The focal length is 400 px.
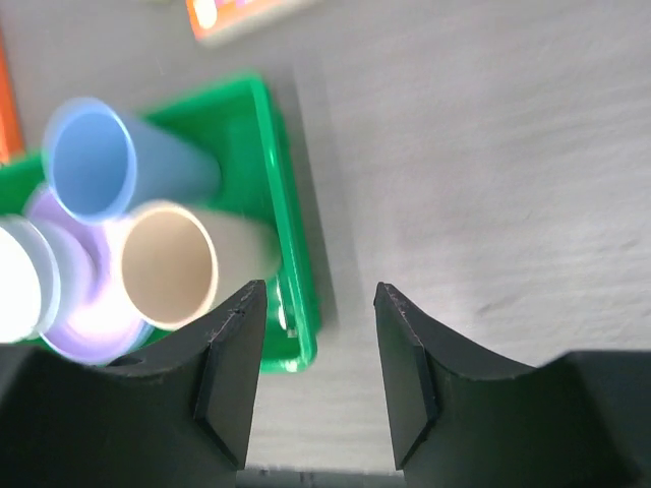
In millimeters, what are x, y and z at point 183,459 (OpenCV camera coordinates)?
(-26, 38, 70)

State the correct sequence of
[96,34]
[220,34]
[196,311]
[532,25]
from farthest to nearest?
[96,34]
[220,34]
[532,25]
[196,311]

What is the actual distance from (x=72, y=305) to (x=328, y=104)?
31.6cm

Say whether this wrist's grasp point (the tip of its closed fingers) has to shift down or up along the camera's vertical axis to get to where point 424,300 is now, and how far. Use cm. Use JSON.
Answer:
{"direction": "down", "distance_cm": 3.2}

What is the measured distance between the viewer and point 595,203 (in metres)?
0.30

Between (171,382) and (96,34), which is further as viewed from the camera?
(96,34)

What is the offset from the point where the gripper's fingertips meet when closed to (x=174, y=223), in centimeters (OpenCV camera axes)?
(-11.0, -3.3, 14.4)

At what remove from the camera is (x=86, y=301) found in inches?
16.66

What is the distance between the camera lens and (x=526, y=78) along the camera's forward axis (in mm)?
312

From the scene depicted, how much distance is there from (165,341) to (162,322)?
0.21 m

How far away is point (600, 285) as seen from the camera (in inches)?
11.96

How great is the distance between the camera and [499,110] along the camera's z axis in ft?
1.05

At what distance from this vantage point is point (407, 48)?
34.1 cm

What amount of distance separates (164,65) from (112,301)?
0.855 feet

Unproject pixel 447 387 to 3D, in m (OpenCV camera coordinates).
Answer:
(0.020, 0.024, 0.065)

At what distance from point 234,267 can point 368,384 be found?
0.586ft

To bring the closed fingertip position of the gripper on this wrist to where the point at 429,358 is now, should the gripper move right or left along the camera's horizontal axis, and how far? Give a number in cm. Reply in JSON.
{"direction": "right", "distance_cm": 2.4}

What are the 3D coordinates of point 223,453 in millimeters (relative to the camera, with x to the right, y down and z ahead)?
(-24, 48, 91)

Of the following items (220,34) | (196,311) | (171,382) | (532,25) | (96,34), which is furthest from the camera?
(96,34)

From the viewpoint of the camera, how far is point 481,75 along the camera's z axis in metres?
0.32

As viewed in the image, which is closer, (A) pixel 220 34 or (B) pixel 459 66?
(B) pixel 459 66

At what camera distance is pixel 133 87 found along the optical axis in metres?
0.44

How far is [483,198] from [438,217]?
3.9cm

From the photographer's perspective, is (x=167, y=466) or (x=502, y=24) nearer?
(x=167, y=466)

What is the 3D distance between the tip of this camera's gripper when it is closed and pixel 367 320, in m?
0.23

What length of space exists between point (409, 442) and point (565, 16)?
343 mm

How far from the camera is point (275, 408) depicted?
40.7 centimetres
